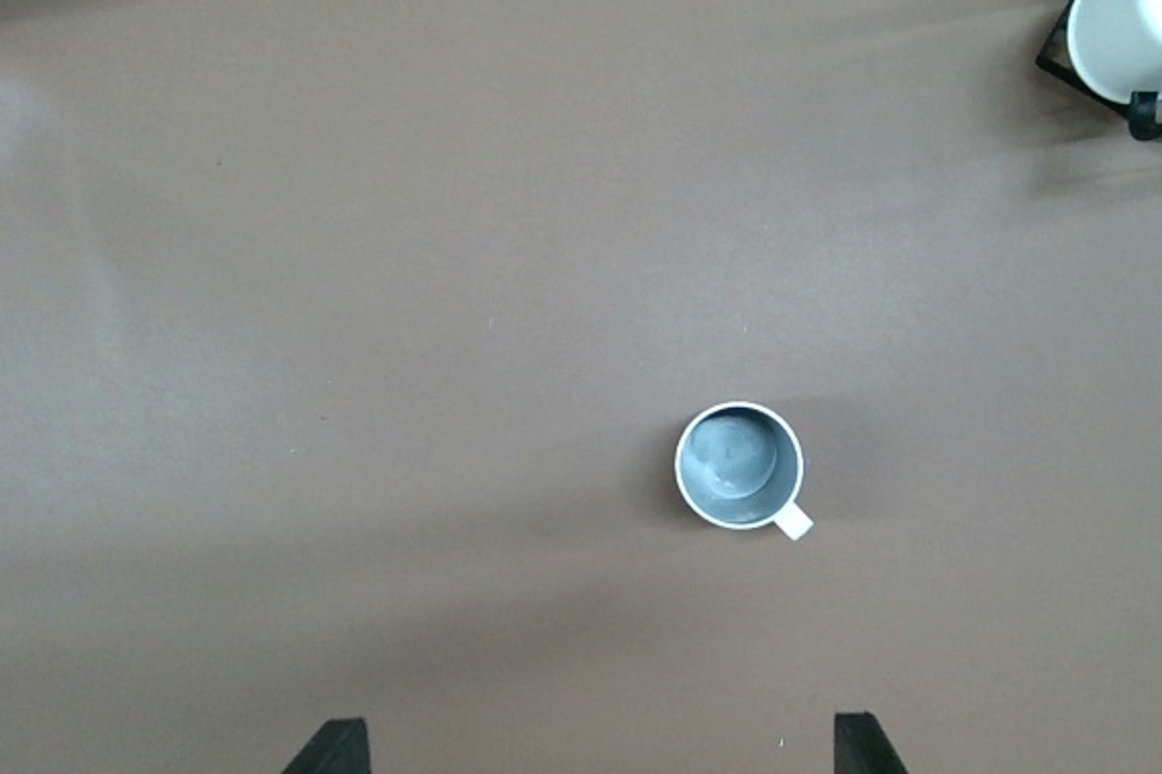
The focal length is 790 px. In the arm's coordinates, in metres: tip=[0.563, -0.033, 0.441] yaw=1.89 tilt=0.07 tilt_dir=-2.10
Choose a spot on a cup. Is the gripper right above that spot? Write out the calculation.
Cup: at (741, 467)
Spot straight below the gripper: (666, 483)
Offset right in the image ~ 0.057 m
Offset up in the image ~ 0.013 m
Image right, in the arm's axes = (cos(yaw), sin(yaw)) = (cos(1.89), sin(1.89)) = (-0.314, 0.949)
Image up, in the arm's axes = (-sin(yaw), cos(yaw)) = (-0.949, -0.314)
Move = offset right * image right + offset up * image up = 0.057 * (-0.314, 0.949) + 0.013 * (-0.949, -0.314) = (-0.030, 0.050) m
Target = tip + move = (0.563, -0.033) + (-0.030, 0.050) = (0.533, 0.017) m
Distance to move = sqrt((-0.030)**2 + 0.050**2) = 0.058 m
Lined up (within 0.02 m)? 0.058 >= 0.02, so no
